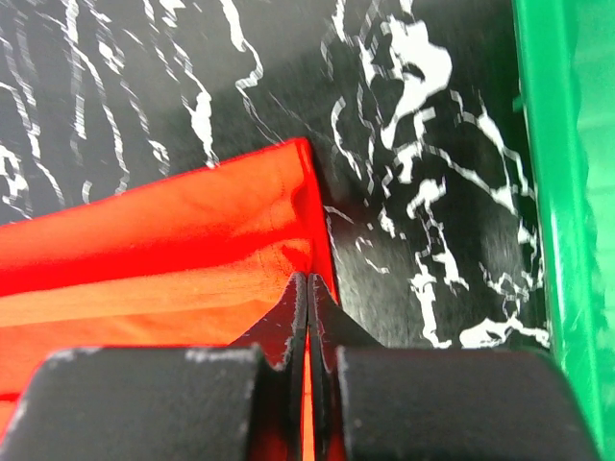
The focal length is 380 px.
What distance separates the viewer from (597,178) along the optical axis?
0.527 ft

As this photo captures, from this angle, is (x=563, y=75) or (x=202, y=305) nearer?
(x=563, y=75)

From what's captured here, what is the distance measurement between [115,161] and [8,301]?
0.461 feet

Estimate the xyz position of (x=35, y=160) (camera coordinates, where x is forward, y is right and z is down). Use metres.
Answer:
(0.279, -0.207, -0.055)

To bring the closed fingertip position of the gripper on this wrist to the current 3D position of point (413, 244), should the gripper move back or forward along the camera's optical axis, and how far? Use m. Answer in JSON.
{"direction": "forward", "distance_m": 0.045}

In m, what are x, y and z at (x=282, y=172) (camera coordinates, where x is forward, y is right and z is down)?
(0.209, -0.016, -0.034)

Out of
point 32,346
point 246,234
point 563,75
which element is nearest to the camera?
point 563,75

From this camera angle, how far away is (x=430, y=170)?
185mm

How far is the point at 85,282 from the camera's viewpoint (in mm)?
259

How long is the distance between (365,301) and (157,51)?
19.4 centimetres

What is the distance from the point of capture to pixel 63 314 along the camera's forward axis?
26.9 centimetres

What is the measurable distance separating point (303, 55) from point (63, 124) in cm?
18.3

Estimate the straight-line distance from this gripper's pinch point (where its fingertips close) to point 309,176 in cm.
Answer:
7.6

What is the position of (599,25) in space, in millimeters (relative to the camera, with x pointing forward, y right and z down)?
(151, 116, -85)

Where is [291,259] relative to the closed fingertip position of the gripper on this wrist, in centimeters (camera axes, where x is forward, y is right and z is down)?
(5.7, -0.9, -0.6)

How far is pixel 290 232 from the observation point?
209 mm

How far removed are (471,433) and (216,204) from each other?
0.211 m

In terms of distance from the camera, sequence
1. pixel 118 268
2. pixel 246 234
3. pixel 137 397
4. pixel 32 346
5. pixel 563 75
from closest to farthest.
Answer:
pixel 137 397 → pixel 563 75 → pixel 246 234 → pixel 118 268 → pixel 32 346

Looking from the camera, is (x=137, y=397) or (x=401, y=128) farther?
(x=401, y=128)

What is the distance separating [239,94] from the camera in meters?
0.213

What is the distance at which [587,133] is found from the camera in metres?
0.159

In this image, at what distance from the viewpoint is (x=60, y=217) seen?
0.899 feet

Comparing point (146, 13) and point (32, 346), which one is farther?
point (32, 346)

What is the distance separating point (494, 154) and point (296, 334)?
0.454ft

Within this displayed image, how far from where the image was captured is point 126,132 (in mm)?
245

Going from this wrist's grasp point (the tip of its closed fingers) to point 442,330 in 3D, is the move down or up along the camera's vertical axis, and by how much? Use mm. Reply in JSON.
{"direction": "down", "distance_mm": 31}
